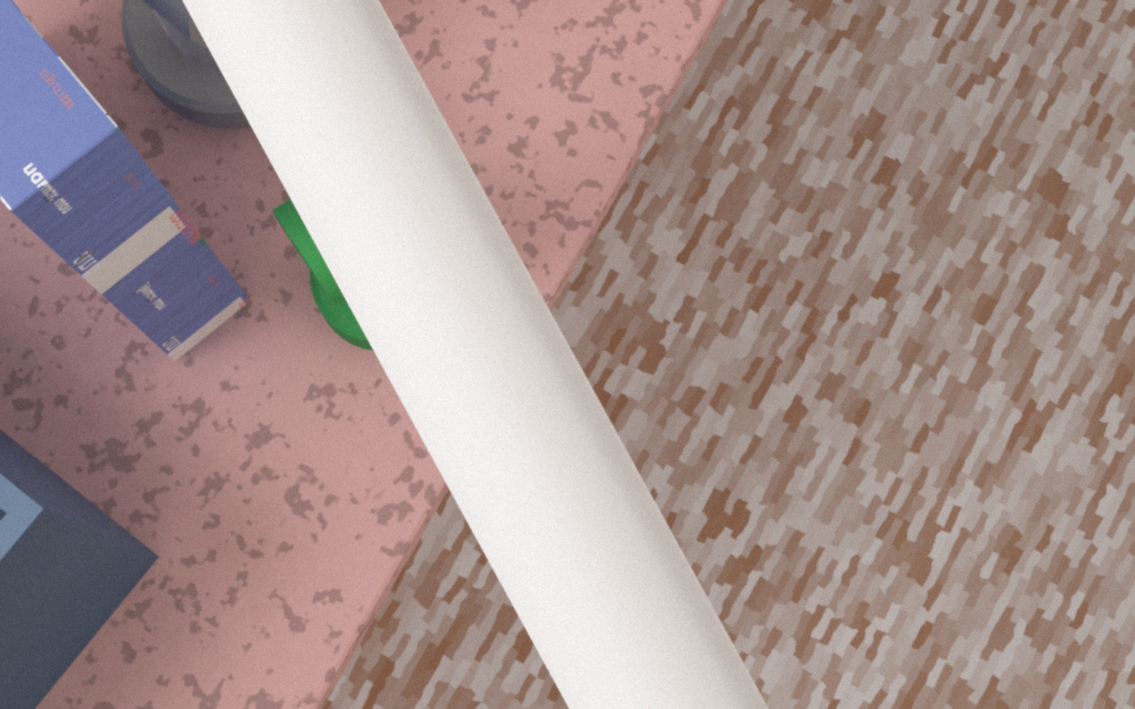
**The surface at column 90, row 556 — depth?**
882 mm

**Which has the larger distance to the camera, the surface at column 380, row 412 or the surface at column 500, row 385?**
The surface at column 380, row 412

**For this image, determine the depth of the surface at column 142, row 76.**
1013 mm

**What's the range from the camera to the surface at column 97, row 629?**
982 mm

